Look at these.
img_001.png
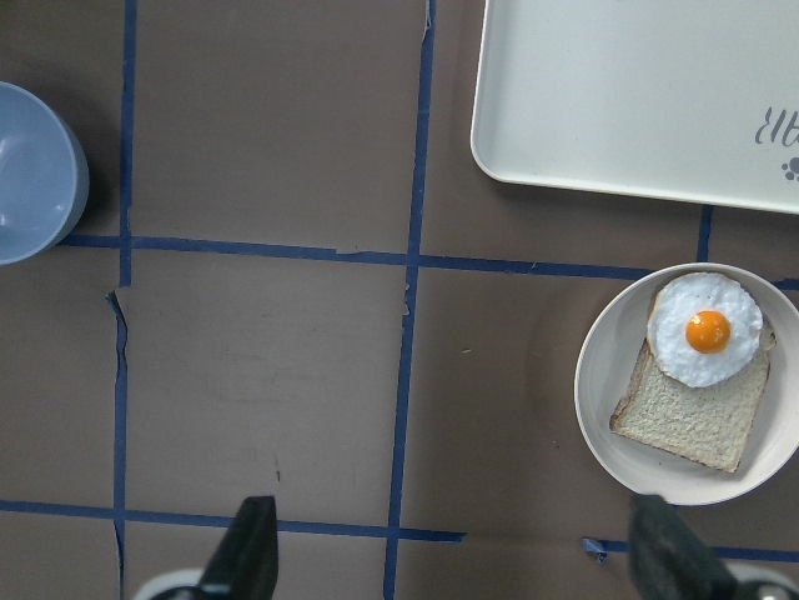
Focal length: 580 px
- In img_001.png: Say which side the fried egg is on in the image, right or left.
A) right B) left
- A
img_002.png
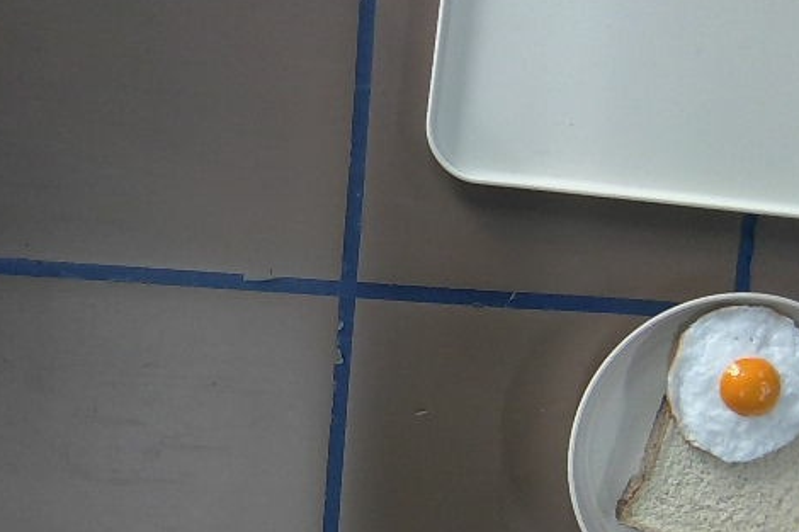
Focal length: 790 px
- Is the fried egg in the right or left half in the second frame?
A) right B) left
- A
